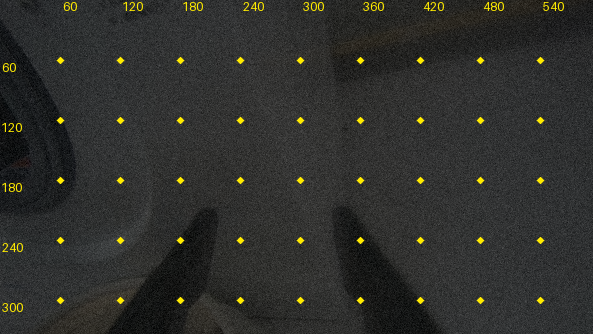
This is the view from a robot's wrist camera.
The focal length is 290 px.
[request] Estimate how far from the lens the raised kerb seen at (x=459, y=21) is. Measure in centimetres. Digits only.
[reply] 81.3
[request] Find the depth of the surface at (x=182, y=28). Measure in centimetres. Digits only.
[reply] 13.4
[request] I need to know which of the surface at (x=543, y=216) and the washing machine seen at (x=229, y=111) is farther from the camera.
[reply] surface at (x=543, y=216)
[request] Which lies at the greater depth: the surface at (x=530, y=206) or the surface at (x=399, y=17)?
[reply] surface at (x=399, y=17)
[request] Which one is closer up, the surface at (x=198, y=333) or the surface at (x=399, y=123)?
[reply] surface at (x=198, y=333)
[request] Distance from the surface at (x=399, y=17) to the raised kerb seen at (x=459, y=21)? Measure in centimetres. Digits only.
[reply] 15.6
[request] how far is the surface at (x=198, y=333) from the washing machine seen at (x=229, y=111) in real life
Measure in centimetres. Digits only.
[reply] 34.2
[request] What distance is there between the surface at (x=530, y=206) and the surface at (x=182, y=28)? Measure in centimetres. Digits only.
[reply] 63.0
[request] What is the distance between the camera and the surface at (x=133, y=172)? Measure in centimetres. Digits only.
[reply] 23.6
